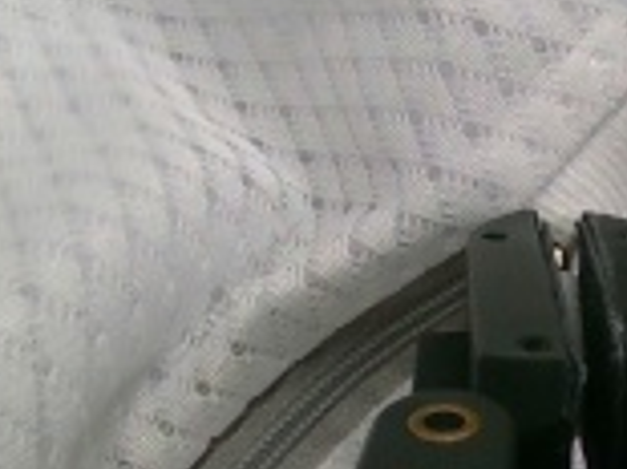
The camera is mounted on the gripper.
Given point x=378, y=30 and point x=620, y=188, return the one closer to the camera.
Point x=620, y=188.

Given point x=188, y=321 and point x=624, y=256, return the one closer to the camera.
Point x=624, y=256.

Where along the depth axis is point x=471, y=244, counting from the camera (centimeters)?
10.2 cm.

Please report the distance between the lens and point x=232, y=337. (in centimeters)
10.5 cm.

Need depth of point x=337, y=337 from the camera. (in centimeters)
10.7 cm.

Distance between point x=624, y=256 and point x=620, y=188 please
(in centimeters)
2.7 cm.

